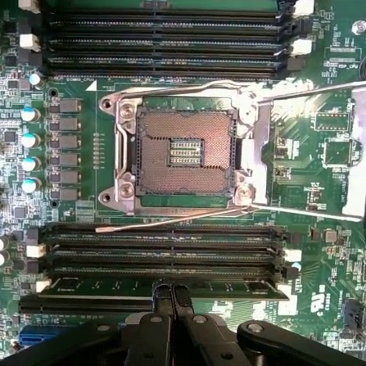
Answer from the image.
Prompt: Judging by the image, how wide do you think the empty processor socket seen at (184, 160) is in m? A rough figure will do. Just the number.
Response: 0.06

Prompt: From the camera, how far is the ram seen at (124, 287) in m? A rough figure will do. Just the number.
Response: 0.20

Prompt: Camera distance of the empty processor socket seen at (184, 160) in m? A rough figure will do. Just the number.
Response: 0.19

